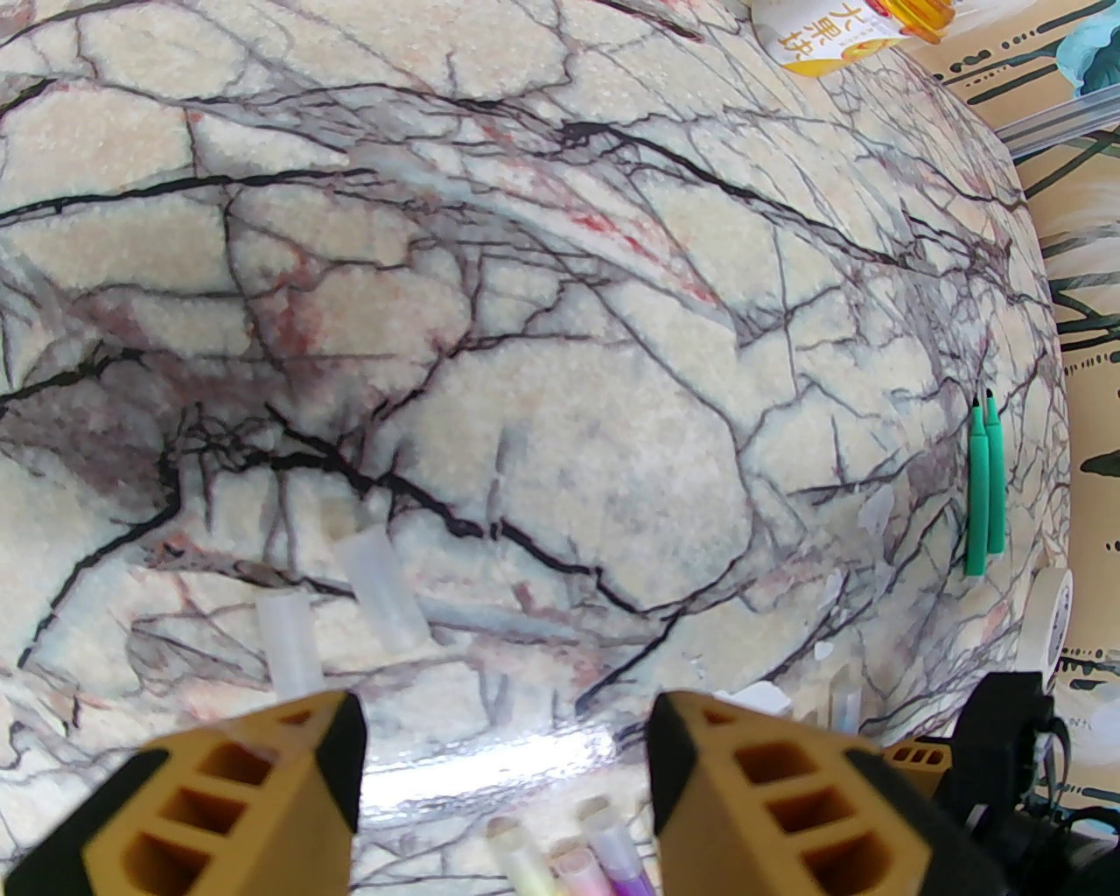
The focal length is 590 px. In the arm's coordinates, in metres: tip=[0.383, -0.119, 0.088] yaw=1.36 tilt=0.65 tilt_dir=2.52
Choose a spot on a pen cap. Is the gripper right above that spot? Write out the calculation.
Pen cap: at (285, 620)
Where the gripper would land: (401, 612)
Gap right in the picture ~ -0.035 m
Gap up in the picture ~ -0.002 m
Picture right, in the arm's axes = (cos(yaw), sin(yaw)) = (cos(1.36), sin(1.36)) = (0.209, 0.978)
Picture up, in the arm's axes = (-sin(yaw), cos(yaw)) = (-0.978, 0.209)
Move = gap right * picture right + gap up * picture up = -0.035 * (0.209, 0.978) + (-0.002) * (-0.978, 0.209) = (-0.005, -0.035) m
New position = tip + move = (0.383, -0.119) + (-0.005, -0.035) = (0.378, -0.154) m
Distance to move = sqrt((-0.005)**2 + (-0.035)**2) = 0.035 m
Lined up (within 0.02 m)? 0.035 >= 0.02, so no
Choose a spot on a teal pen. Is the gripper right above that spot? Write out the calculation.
Teal pen: at (977, 440)
Where the gripper would land: (401, 612)
Gap right in the picture ~ 0.356 m
Gap up in the picture ~ 0.059 m
Picture right, in the arm's axes = (cos(yaw), sin(yaw)) = (cos(1.36), sin(1.36)) = (0.209, 0.978)
Picture up, in the arm's axes = (-sin(yaw), cos(yaw)) = (-0.978, 0.209)
Move = gap right * picture right + gap up * picture up = 0.356 * (0.209, 0.978) + 0.059 * (-0.978, 0.209) = (0.017, 0.360) m
New position = tip + move = (0.383, -0.119) + (0.017, 0.360) = (0.400, 0.241) m
Distance to move = sqrt(0.017**2 + 0.360**2) = 0.360 m
Lined up (within 0.02 m)? 0.360 >= 0.02, so no
